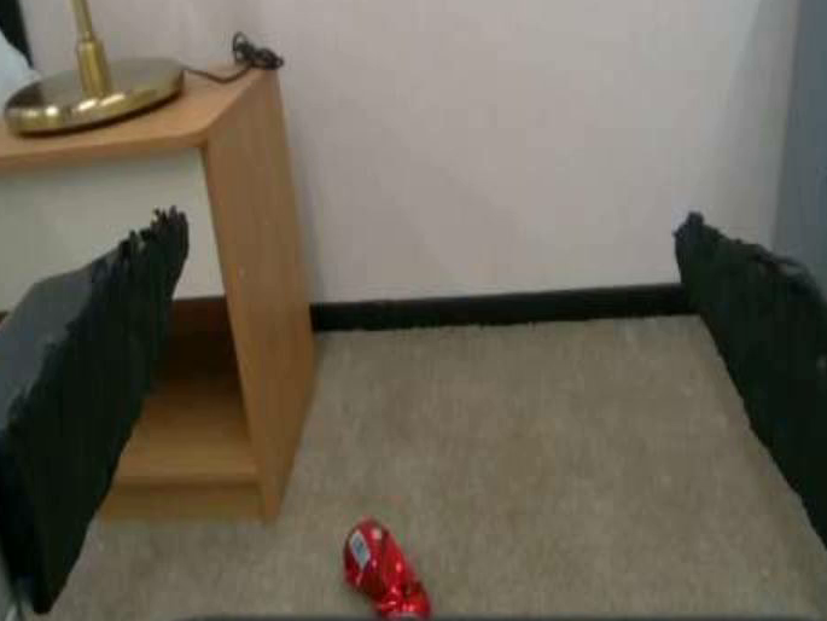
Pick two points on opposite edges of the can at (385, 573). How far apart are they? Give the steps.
True size ≈ 7.1 cm
Endpoints: (355, 591), (407, 562)
Size in pixels = √((407 − 355)² + (591 − 562)²) = 60 px
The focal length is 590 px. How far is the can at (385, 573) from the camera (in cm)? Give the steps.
Distance from the camera = focal length × true size ÷ size in pixels = 590 × 7.1 ÷ 60 = 69.8 cm
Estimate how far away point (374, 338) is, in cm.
114.1
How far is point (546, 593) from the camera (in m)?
0.713
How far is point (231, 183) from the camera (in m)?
0.731
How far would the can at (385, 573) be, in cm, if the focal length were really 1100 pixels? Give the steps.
Distance from the camera = focal length × true size ÷ size in pixels = 1100 × 7.1 ÷ 60 = 130.2 cm
